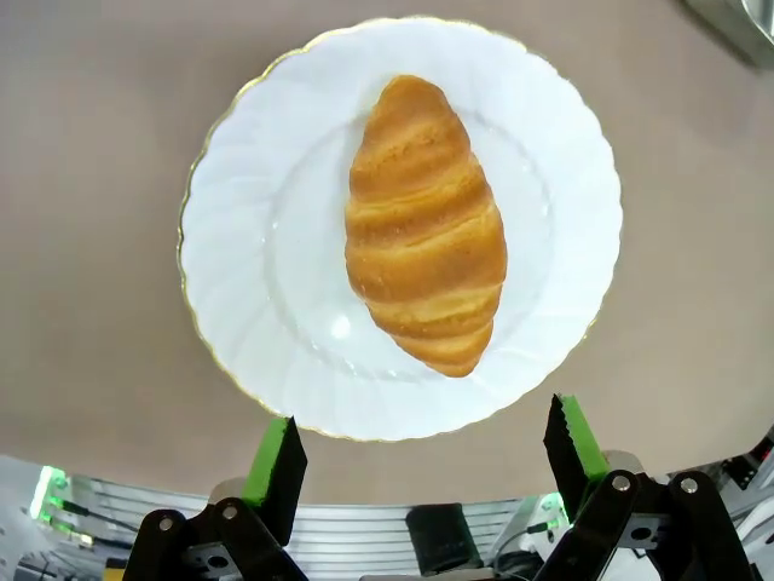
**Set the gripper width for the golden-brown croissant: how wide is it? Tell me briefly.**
About 2.5 inches, judging by the image.

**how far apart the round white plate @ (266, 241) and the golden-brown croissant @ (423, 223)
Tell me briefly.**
I get 2.8 inches.

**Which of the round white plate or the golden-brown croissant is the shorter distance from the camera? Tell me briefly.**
The golden-brown croissant sits closer.

